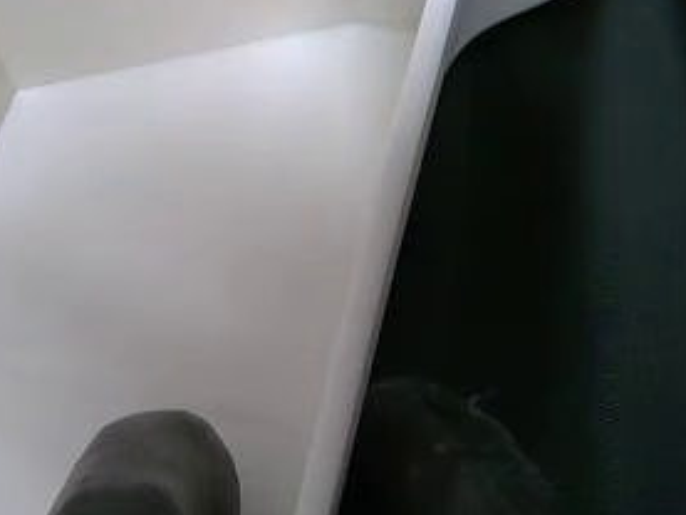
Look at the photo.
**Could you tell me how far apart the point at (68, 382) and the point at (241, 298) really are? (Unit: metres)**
approx. 0.024 meters

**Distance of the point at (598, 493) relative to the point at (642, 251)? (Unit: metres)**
approx. 0.032 meters

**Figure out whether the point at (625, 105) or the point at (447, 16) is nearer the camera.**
the point at (447, 16)

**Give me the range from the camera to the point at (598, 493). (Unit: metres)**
approx. 0.112 meters

